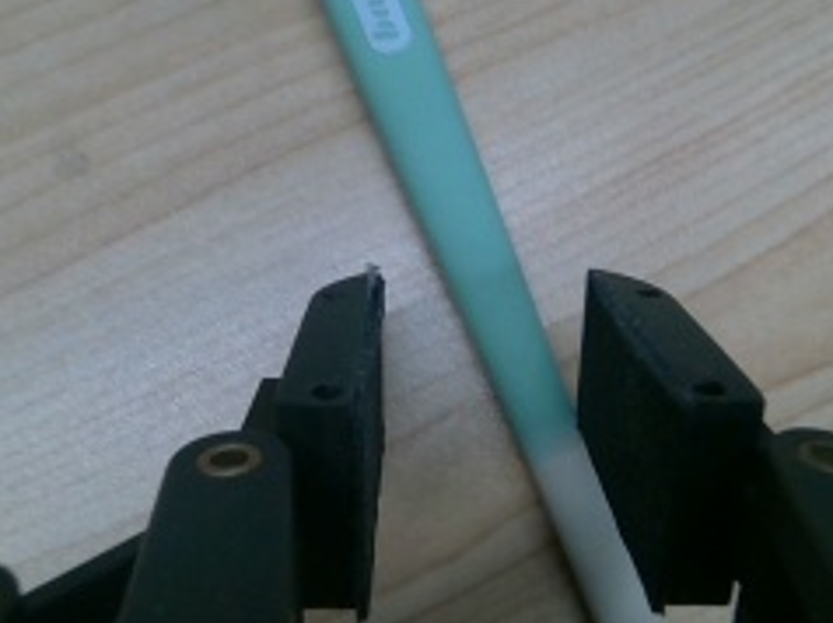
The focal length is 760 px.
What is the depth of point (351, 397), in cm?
7.1
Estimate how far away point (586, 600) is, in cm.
10.7
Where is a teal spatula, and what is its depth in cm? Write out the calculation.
Position in the image: (453, 190)
Edge pixels: (459, 312), (527, 284)
Size in pixels = sqrt((527 - 459)^2 + (312 - 284)^2) = 74 px
Real size ≈ 1.1 cm
Distance = focal length * real size / size in pixels = 760 * 1.1 / 74 = 11.3 cm
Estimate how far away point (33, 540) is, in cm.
10.8
